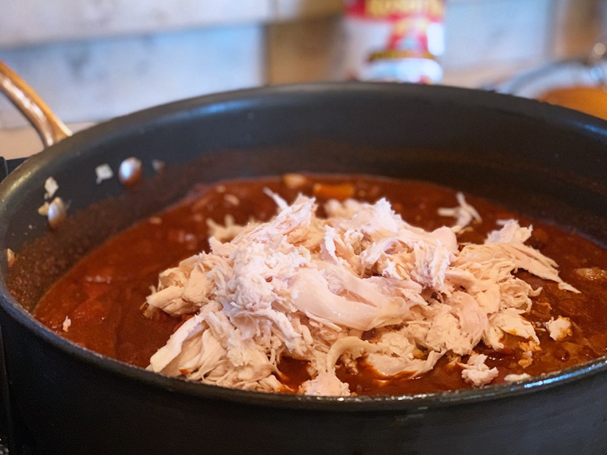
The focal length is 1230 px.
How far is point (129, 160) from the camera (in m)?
0.643
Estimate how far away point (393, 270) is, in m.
0.523
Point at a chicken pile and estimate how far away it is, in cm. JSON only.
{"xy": [345, 298], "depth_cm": 51.8}
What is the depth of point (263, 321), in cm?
49.9
